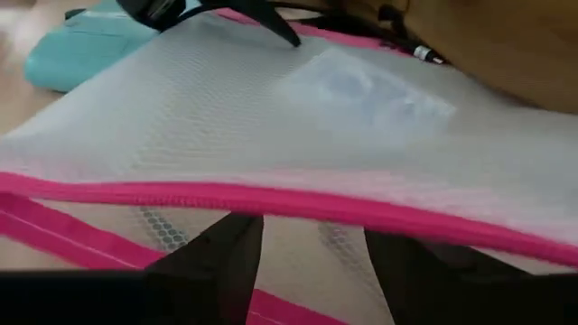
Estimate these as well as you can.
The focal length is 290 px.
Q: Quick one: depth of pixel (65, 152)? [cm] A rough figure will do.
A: 12cm.
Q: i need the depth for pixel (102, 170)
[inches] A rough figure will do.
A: 4in.
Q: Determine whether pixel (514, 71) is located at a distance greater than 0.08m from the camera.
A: Yes.
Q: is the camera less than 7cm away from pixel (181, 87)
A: No.
